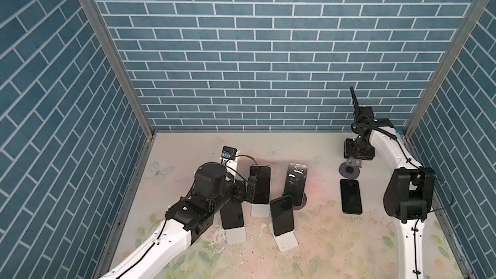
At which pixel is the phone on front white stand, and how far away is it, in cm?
(283, 226), 88.6 cm
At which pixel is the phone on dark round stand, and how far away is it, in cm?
(296, 181), 95.2 cm
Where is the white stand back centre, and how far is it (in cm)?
(261, 210), 97.8 cm
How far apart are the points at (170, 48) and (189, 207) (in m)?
0.66
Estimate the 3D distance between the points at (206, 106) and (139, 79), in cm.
27.6
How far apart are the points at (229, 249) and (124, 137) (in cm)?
60.9
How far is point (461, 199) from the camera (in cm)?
93.3
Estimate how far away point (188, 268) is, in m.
0.86
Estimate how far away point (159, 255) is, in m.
0.49
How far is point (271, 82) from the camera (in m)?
1.08
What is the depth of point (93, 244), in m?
0.89
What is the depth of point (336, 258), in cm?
87.7
